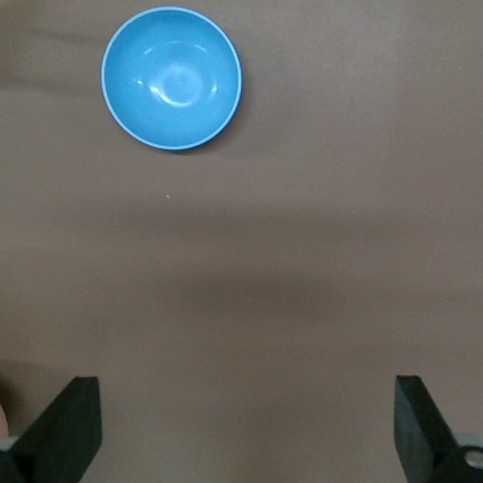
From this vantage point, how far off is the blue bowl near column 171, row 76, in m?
0.518 metres
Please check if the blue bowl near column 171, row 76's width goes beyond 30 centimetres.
no
